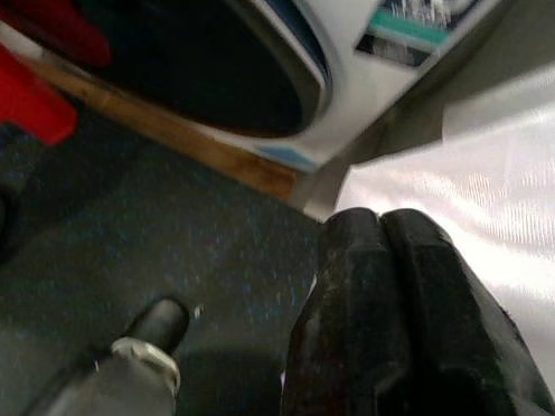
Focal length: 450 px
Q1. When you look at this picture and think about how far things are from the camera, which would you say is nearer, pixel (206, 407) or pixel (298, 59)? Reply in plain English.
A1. Pretty sure it's pixel (298, 59).

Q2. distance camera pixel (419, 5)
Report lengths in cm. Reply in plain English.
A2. I'd say 23 cm.

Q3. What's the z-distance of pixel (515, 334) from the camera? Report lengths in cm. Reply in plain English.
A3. I'd estimate 6 cm.

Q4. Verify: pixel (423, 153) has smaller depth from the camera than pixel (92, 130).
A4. Yes

